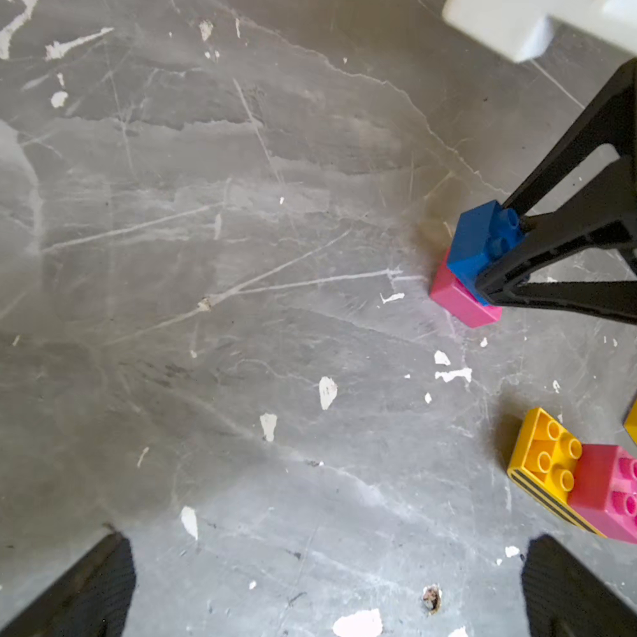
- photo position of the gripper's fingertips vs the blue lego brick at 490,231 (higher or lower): lower
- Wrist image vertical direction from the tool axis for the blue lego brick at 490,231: up
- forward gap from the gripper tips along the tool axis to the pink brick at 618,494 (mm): 76
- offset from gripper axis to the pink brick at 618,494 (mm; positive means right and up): (134, -66)
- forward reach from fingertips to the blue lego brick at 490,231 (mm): 119
